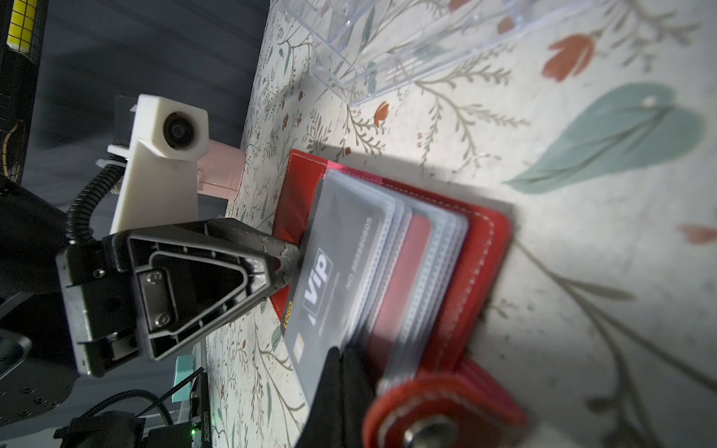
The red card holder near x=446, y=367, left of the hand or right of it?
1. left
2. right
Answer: 2
